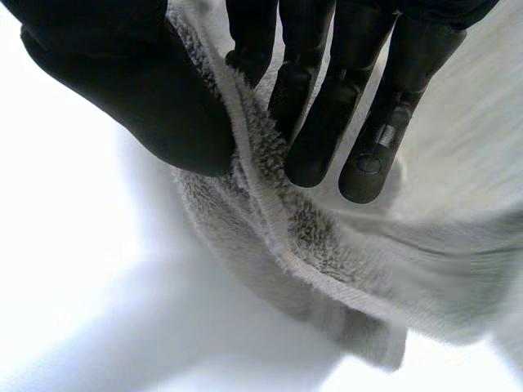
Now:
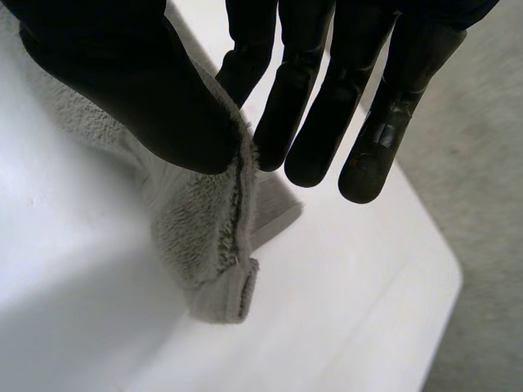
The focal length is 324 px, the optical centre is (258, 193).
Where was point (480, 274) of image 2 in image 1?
out of view
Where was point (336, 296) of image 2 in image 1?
out of view
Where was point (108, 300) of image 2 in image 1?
out of view
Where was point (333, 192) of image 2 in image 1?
[401, 387]
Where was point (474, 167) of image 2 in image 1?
out of view
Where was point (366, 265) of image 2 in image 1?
out of view
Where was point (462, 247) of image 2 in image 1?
out of view
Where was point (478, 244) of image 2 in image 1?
out of view
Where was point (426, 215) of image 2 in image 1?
out of view
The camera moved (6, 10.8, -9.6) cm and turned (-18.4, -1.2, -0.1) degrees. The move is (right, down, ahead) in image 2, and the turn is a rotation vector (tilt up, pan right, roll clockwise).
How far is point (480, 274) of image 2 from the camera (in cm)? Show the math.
Match in image 1: out of view, so can't triangulate
Depth by eye ≈ 66.2 cm
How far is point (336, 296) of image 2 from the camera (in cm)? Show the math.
Match in image 1: out of view, so can't triangulate
Depth by eye ≈ 45.5 cm
